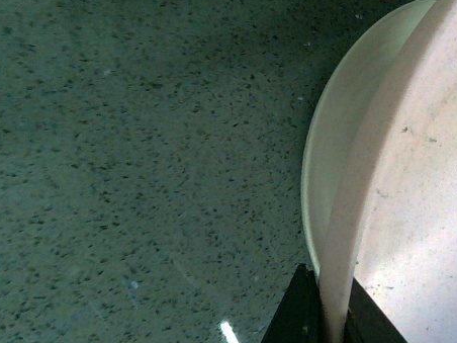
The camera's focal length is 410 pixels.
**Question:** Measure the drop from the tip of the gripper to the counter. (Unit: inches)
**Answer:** About 4.5 inches.

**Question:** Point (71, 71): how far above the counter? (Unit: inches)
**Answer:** About 0.0 inches.

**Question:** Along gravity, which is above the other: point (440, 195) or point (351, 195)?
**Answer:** Point (351, 195).

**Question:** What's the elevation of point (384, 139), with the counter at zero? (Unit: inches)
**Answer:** About 5.6 inches.

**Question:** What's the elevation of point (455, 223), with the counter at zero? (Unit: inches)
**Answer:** About 4.2 inches.

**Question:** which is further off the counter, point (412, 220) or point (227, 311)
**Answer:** Point (412, 220).

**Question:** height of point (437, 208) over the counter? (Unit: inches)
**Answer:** About 4.3 inches.

